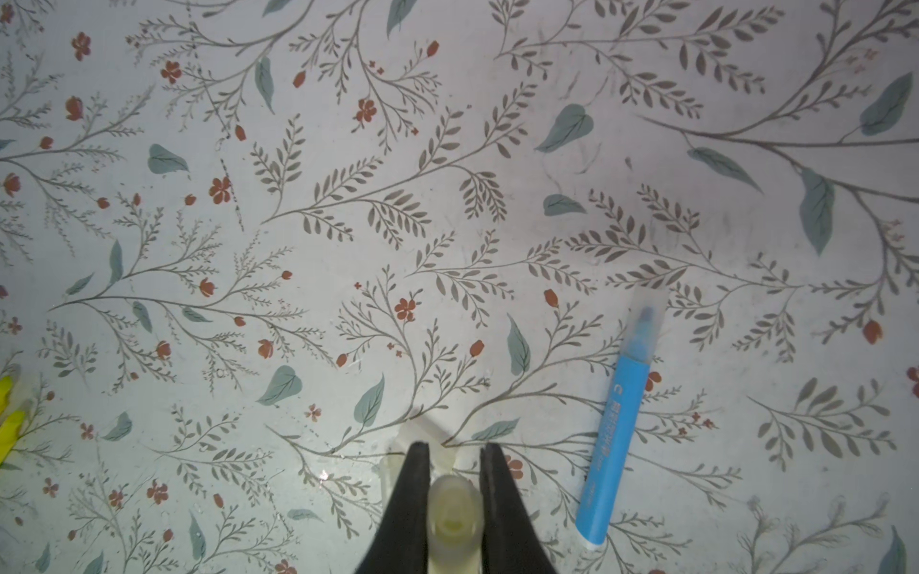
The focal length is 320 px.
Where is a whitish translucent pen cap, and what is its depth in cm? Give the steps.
Location: (649, 300)
Edge pixels: (636, 360), (652, 289)
Size in the image = √((652 - 636)² + (360 - 289)²) = 73 px
Actual size ≈ 3.6 cm
Depth = focal length · actual size / size in the image = 320 · 3.6 / 73 = 15.8 cm
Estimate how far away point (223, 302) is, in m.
0.213
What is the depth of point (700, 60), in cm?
16.7
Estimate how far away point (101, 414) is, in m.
0.230
